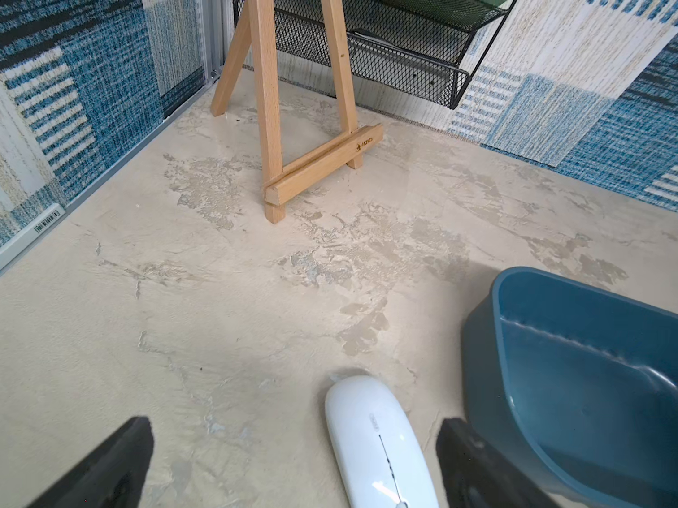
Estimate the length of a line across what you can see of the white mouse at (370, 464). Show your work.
Physical size ≈ 5.6 cm
Opposite edges: (341, 473), (420, 449)
Apparent size = sqrt((420 - 341)^2 + (473 - 449)^2) = 83 px
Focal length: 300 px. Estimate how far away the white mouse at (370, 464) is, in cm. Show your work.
Distance from the camera = focal length * physical size / apparent size = 300 * 5.6 / 83 = 20.2 cm
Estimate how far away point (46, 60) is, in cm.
29.9
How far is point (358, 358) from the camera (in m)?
0.27
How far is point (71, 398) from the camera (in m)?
0.22
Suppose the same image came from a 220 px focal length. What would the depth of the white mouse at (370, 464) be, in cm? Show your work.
Distance from the camera = focal length * physical size / apparent size = 220 * 5.6 / 83 = 14.8 cm
